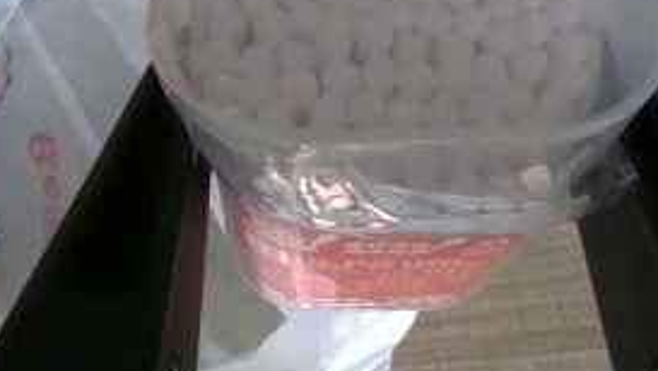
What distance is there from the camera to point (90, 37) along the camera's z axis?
1.082ft

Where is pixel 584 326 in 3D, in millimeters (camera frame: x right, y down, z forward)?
(82, 45, 263)

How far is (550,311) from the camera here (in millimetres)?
267

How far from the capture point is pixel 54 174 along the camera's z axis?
360 mm

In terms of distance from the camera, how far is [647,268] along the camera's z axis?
8.9cm

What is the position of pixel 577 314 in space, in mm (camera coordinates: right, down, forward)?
(80, 41, 263)

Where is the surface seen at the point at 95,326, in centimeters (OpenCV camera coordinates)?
(-2.3, 1.3, 7.7)

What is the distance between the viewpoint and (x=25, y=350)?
7.5 cm

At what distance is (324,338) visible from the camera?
22.0 centimetres

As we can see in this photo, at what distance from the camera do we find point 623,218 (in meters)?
0.096

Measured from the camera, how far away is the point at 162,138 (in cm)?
9.7

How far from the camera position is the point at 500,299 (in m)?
0.275
